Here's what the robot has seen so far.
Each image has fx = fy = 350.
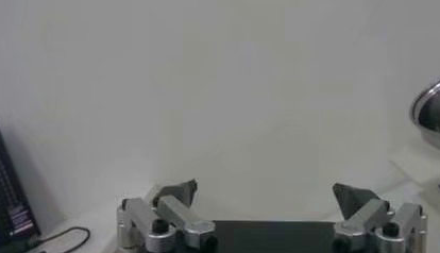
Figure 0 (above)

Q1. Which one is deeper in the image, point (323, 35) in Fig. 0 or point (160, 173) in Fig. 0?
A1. point (160, 173) in Fig. 0

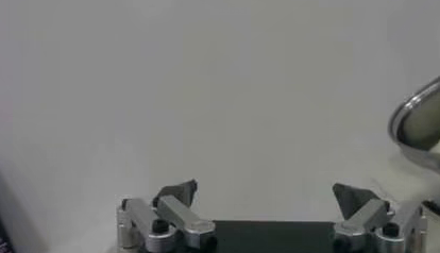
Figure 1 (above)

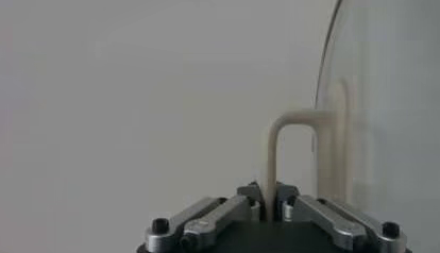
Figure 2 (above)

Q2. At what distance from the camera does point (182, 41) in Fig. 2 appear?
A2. 53.8 cm

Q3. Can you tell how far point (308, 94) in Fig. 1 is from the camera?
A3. 64.8 cm

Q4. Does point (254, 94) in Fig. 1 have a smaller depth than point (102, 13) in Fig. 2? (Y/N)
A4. N

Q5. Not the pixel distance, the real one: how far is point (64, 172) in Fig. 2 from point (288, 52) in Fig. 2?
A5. 40.0 cm

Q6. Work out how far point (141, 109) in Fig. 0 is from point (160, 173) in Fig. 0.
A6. 13.6 cm

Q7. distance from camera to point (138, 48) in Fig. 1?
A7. 66.1 cm

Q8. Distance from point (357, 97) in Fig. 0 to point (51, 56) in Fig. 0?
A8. 59.8 cm

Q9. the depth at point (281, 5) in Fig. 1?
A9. 61.7 cm

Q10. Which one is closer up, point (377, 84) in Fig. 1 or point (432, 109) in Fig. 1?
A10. point (432, 109) in Fig. 1

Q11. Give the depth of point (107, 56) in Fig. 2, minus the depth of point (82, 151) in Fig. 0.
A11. -19.9 cm

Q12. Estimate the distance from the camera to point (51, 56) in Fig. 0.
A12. 70.5 cm

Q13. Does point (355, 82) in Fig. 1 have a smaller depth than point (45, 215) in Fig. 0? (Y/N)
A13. Y

